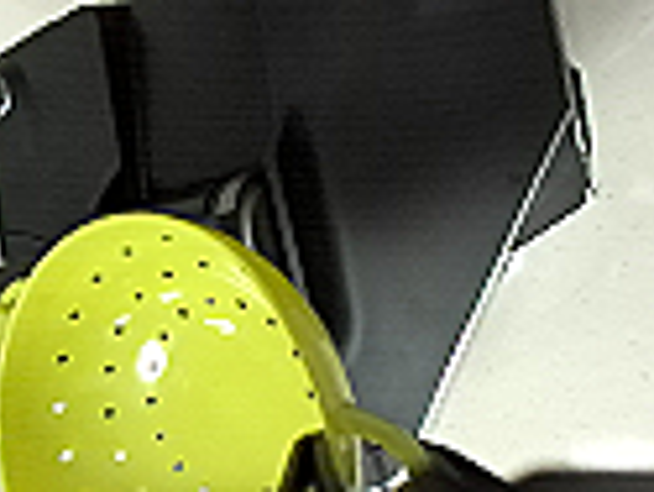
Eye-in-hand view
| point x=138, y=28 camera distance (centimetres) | 54.2 |
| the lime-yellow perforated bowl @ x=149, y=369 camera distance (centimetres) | 17.5 |
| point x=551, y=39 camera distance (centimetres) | 36.0 |
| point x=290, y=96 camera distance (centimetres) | 42.4 |
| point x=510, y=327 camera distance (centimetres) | 70.2 |
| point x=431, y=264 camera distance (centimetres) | 39.5 |
